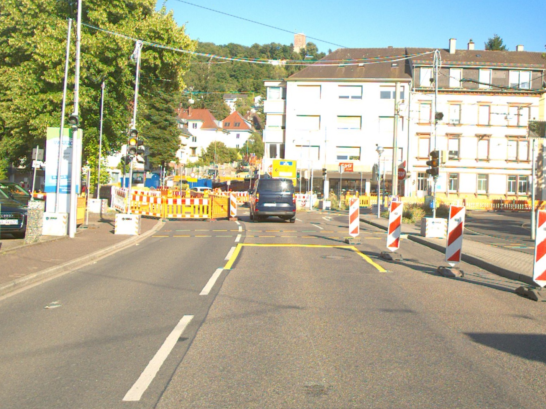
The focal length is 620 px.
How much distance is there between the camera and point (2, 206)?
13439 millimetres

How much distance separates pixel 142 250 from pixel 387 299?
8428 mm

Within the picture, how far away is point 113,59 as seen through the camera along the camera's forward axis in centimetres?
2892

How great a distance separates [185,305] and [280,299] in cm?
132

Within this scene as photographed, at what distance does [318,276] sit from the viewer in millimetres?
11003

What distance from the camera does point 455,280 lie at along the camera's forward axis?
10657mm

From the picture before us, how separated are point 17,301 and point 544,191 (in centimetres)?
5966

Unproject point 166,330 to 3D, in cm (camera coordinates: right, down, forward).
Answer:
(-116, 131, 684)

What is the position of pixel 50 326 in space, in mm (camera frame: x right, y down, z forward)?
(-2472, 1302, 7111)

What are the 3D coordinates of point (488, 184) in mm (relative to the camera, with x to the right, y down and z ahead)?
(21605, -1913, 60724)

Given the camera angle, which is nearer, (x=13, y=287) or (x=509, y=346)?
(x=509, y=346)

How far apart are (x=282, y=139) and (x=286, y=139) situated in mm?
770

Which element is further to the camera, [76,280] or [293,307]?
[76,280]

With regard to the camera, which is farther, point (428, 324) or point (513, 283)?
point (513, 283)

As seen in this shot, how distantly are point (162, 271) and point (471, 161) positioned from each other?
5422 centimetres

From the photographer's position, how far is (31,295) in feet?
30.5

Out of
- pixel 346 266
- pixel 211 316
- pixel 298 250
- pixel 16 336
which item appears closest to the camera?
pixel 16 336

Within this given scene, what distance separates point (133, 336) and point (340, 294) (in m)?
3.40

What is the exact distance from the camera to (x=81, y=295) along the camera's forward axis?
9.15 meters

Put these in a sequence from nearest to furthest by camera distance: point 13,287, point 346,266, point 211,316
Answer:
point 211,316, point 13,287, point 346,266

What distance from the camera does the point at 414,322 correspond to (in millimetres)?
7166

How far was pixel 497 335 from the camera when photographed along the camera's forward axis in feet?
21.7

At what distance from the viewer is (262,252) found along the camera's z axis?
15171mm
